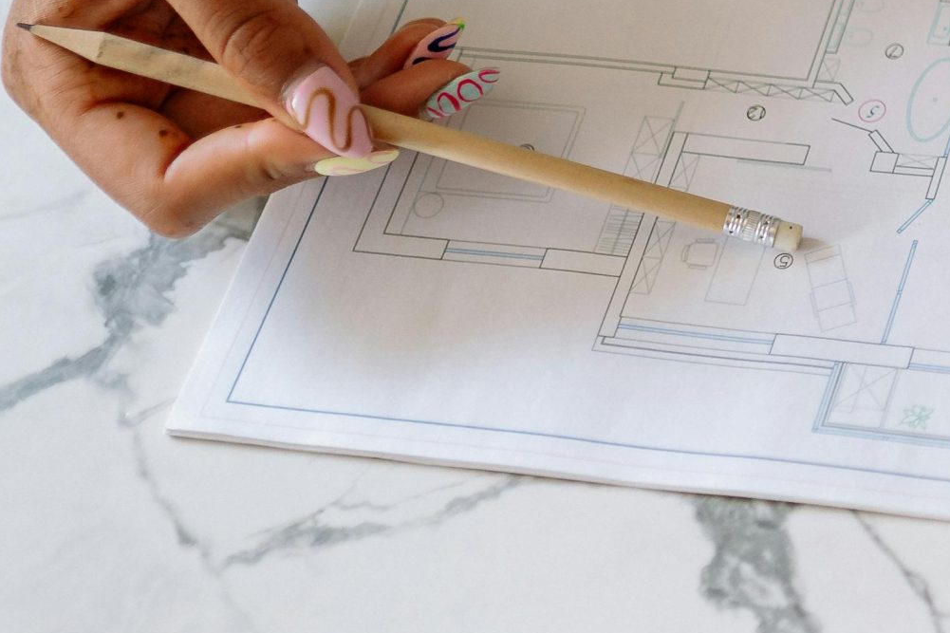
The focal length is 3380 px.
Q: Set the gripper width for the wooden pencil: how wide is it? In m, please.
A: 0.007 m
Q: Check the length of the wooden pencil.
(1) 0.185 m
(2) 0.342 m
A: 1
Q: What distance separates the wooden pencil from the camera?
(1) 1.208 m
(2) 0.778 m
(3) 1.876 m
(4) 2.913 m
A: 2
